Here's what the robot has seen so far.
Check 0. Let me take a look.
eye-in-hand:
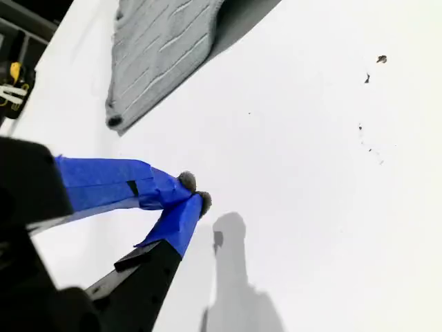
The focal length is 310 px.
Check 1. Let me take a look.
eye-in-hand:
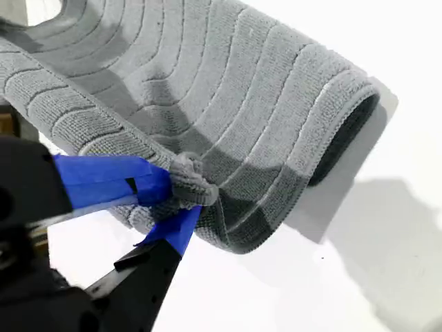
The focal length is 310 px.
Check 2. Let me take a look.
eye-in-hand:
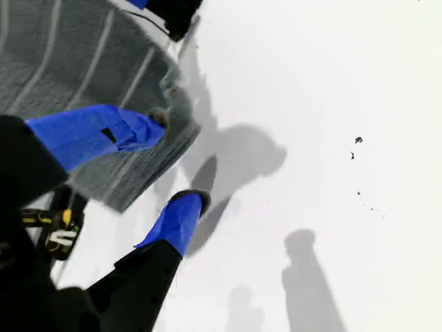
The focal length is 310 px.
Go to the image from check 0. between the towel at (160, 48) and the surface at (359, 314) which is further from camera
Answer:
the towel at (160, 48)
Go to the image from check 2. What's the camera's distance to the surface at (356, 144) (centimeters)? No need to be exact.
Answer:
16 cm
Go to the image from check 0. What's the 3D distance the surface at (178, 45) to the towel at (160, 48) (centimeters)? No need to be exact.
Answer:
3 cm
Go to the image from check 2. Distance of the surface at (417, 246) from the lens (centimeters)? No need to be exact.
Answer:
12 cm
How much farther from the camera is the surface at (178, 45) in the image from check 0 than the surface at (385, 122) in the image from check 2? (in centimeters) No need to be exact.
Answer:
9 cm
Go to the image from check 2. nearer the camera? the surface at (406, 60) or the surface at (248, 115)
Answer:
the surface at (406, 60)
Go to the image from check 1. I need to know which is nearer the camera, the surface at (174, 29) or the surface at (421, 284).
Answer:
the surface at (421, 284)
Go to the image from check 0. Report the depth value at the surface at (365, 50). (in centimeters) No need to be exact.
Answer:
13 cm
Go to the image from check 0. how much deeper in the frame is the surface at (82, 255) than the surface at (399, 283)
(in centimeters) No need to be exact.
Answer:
16 cm
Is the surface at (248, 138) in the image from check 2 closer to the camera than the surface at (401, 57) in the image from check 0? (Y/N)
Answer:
N
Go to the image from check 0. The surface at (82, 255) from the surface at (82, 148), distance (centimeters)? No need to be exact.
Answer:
14 cm
